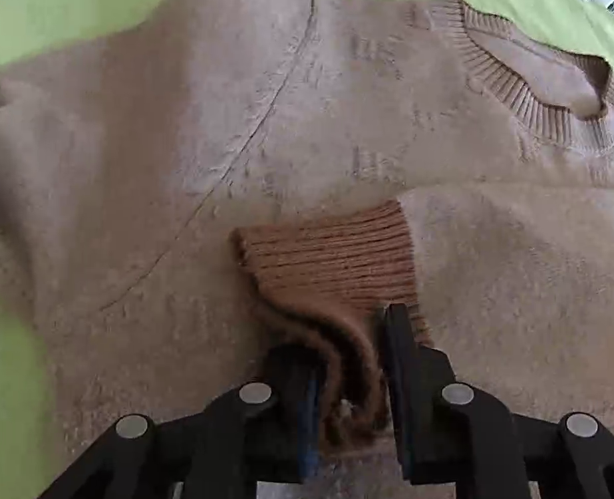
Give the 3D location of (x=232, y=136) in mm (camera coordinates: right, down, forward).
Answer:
(-27, -40, 142)

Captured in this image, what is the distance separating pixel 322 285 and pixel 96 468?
0.273ft

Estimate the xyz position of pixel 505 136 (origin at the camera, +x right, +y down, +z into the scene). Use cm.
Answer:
(10.7, -6.1, 19.8)

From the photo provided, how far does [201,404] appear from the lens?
0.104 metres

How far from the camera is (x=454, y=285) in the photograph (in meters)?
0.151

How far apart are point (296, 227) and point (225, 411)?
72mm

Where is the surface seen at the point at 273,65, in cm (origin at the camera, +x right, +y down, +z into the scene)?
(-1.5, -7.5, 15.6)

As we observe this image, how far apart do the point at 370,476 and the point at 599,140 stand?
257 mm

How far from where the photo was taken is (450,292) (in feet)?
0.490

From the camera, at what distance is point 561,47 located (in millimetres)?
254

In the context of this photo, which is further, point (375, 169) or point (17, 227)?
point (375, 169)

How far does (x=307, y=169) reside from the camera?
15.1 cm

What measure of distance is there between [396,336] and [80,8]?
0.231m

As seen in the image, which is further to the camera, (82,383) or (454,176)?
(454,176)

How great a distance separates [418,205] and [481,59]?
12.3 cm

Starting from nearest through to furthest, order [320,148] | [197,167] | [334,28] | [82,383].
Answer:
[82,383]
[197,167]
[320,148]
[334,28]

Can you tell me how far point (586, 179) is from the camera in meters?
0.208

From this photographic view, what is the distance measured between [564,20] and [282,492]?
0.378 metres

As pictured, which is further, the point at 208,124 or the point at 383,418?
the point at 208,124

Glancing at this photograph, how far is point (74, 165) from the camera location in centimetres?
13.1

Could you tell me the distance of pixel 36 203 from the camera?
0.378 ft

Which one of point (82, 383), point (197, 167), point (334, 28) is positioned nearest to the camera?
point (82, 383)

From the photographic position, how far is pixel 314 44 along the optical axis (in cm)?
17.4
